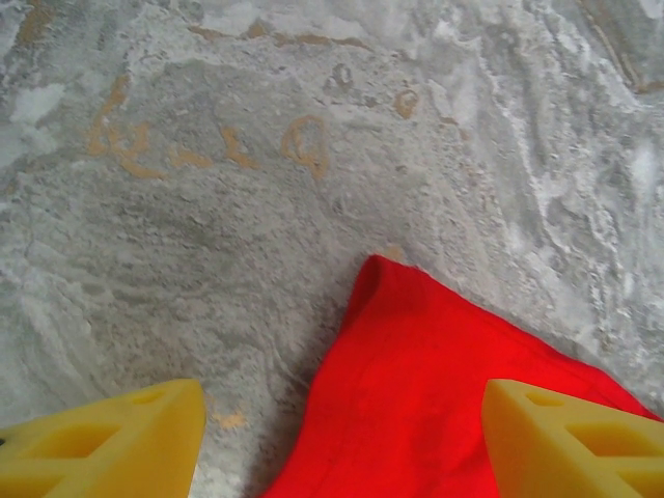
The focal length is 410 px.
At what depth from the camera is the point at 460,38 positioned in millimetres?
127

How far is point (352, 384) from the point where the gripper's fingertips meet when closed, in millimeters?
22

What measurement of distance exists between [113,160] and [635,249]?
7.30 inches

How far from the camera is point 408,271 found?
121mm

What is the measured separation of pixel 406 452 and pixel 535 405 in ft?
0.190

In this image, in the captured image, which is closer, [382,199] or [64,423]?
[64,423]

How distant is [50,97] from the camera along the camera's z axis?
0.290ft

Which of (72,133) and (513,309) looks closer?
(72,133)

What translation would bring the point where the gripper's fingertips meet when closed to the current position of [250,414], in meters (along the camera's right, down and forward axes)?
(-0.024, 0.009, 0.015)

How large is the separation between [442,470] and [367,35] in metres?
0.133

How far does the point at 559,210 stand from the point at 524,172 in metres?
0.021

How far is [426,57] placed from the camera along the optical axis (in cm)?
12.3

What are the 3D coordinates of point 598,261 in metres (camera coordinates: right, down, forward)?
(0.099, 0.005, 0.154)

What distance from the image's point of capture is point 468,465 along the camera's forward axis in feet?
0.425

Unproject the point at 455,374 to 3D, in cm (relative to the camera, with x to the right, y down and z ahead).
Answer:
(3.7, 3.9, 12.8)

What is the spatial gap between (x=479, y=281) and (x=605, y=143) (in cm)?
7.7

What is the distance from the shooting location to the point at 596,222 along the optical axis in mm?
152

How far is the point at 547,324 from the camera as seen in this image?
145 millimetres

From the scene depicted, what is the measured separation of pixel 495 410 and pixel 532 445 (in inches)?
0.62

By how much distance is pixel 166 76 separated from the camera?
3.81 inches

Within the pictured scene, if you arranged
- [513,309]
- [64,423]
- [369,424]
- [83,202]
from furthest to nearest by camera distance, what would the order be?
1. [513,309]
2. [369,424]
3. [83,202]
4. [64,423]

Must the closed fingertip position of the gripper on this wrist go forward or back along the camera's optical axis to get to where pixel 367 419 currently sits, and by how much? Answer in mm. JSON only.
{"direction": "forward", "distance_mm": 24}

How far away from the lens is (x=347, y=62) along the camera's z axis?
0.113m

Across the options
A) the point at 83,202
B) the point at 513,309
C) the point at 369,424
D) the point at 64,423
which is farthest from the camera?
the point at 513,309

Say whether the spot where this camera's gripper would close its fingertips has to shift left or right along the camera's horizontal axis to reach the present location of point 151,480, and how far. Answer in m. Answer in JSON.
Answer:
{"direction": "left", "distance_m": 0.034}

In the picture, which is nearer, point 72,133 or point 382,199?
point 72,133

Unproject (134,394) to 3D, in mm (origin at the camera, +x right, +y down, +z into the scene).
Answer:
(-41, 29, 81)
